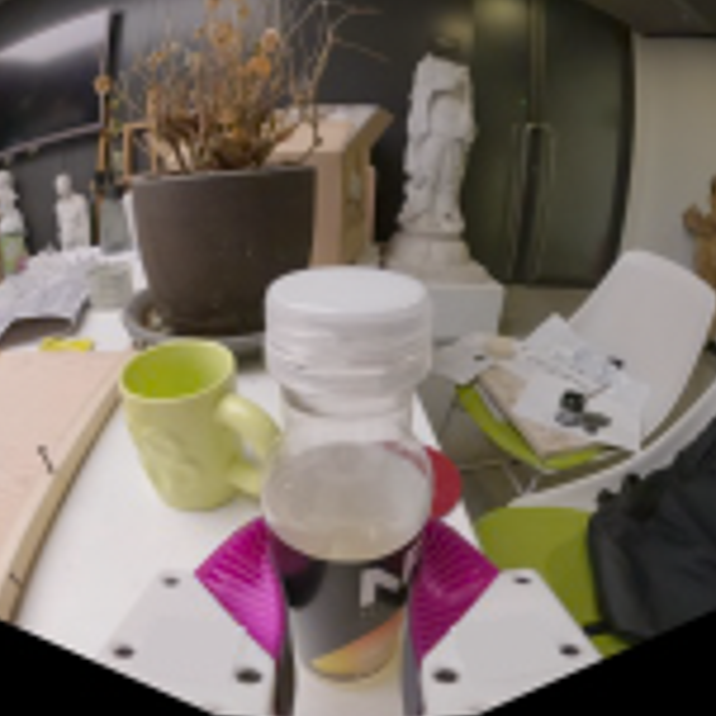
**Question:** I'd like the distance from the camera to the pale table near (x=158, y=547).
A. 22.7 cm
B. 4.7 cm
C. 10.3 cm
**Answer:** A

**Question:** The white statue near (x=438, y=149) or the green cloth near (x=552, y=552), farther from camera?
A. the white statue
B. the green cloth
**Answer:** A

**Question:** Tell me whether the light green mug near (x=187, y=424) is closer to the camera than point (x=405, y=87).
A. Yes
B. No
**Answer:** A

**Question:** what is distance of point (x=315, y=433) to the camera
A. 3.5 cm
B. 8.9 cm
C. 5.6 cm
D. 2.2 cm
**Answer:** B

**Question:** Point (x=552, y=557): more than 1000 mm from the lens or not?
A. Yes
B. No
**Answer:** B

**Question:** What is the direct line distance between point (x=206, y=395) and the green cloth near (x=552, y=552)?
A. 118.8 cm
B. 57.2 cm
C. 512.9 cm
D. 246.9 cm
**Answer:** B

